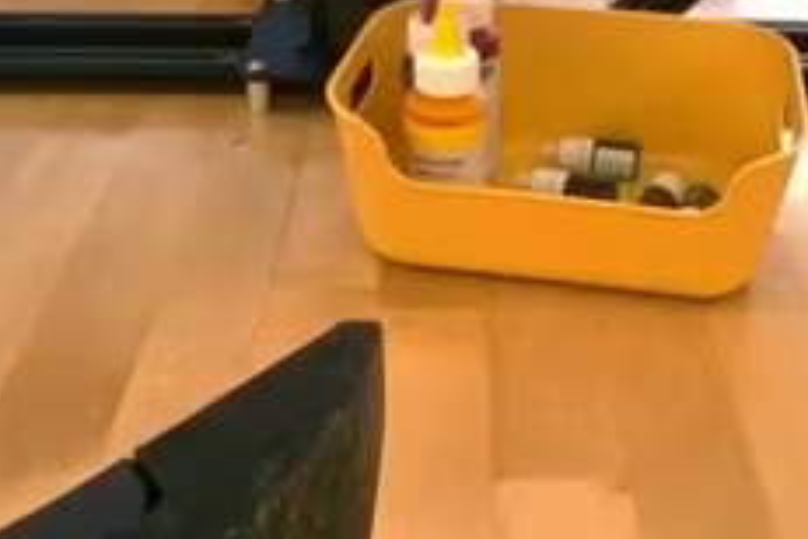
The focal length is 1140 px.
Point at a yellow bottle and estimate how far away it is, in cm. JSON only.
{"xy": [442, 117], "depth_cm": 48.2}
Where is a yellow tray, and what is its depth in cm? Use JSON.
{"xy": [673, 82], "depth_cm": 56.8}
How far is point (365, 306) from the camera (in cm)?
48.3
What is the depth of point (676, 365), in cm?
45.8
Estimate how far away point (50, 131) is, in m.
0.604
